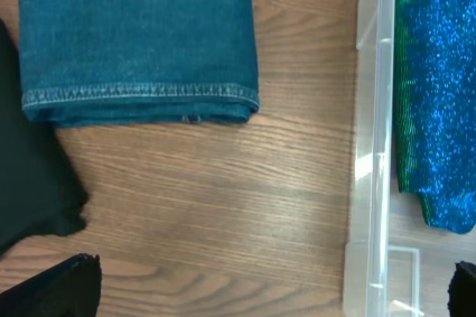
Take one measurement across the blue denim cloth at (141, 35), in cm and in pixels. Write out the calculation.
Real size ≈ 20.5 cm
Edges: (20, 35), (253, 35)
Size in the image = 253 − 20 = 233 px
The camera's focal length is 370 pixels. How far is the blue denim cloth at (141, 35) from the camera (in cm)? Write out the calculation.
Depth = focal length × real size ÷ size in the image = 370 × 20.5 ÷ 233 = 32.6 cm
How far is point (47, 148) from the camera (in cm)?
31.9
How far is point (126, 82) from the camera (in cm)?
30.9
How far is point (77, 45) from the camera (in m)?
0.31
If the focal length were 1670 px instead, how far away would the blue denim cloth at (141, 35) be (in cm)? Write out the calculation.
Depth = focal length × real size ÷ size in the image = 1670 × 20.5 ÷ 233 = 146.9 cm
